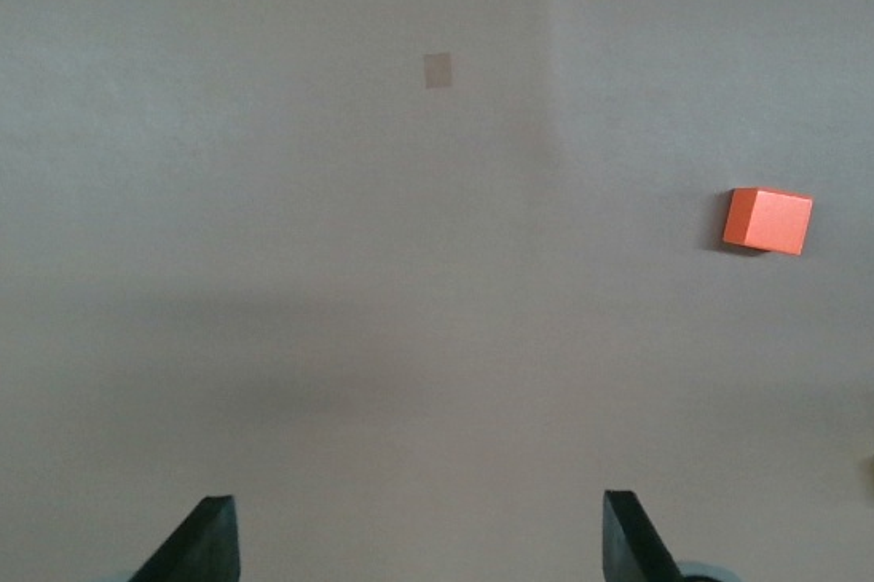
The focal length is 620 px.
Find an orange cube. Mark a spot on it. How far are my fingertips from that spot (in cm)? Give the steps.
Where the fingertips would meet: at (423, 503), depth ~ 16.4 cm
Orange cube: at (767, 219), depth ~ 50.7 cm
Forward = object depth - fingertip depth = 50.7 - 16.4 = 34.3 cm
Right of the fingertips ~ 26.2 cm
Down from the fingertips ~ -10.4 cm
Straight-line distance = sqrt(forward**2 + right**2 + down**2) = sqrt(34.3**2 + 26.2**2 + (-10.4)**2) = 44.4 cm
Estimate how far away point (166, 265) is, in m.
0.57
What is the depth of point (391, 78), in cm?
54.6
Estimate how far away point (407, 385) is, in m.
0.58
